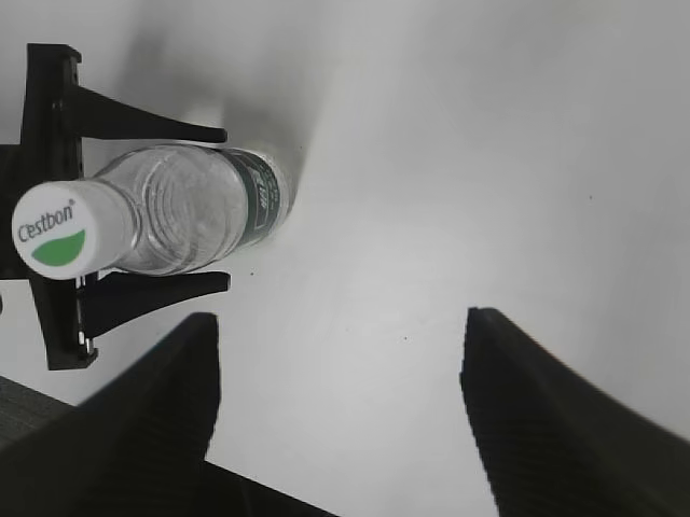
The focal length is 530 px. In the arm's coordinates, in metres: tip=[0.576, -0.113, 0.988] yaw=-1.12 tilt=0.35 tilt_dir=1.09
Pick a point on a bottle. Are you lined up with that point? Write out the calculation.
Bottle: pixel (168, 209)
Spot straight below the gripper: (409, 230)
Gap right in the picture ≈ -0.085 m
Gap up in the picture ≈ 0.024 m
Picture right, in the arm's axes = (cos(yaw), sin(yaw)) = (cos(-1.12), sin(-1.12)) = (0.436, -0.900)
Picture up, in the arm's axes = (-sin(yaw), cos(yaw)) = (0.900, 0.436)
Move = gap right × picture right + gap up × picture up = -0.085 × (0.436, -0.900) + 0.024 × (0.900, 0.436) = (-0.015, 0.087) m
Target = tip + move = (0.576, -0.113) + (-0.015, 0.087) = (0.561, -0.026) m
Length of the move = √((-0.015)² + 0.087²) = 0.088 m
Lined up (within 0.02 m)? 0.088 ≥ 0.02, so no
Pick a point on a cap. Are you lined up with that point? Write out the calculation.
Cap: pixel (72, 226)
Spot straight below the gripper: (409, 230)
Gap right in the picture ≈ -0.094 m
Gap up in the picture ≈ 0.022 m
Picture right, in the arm's axes = (cos(yaw), sin(yaw)) = (cos(-1.12), sin(-1.12)) = (0.436, -0.900)
Picture up, in the arm's axes = (-sin(yaw), cos(yaw)) = (0.900, 0.436)
Move = gap right × picture right + gap up × picture up = -0.094 × (0.436, -0.900) + 0.022 × (0.900, 0.436) = (-0.021, 0.094) m
Target = tip + move = (0.576, -0.113) + (-0.021, 0.094) = (0.555, -0.019) m
Length of the move = √((-0.021)² + 0.094²) = 0.096 m
Lined up (within 0.02 m)? 0.096 ≥ 0.02, so no
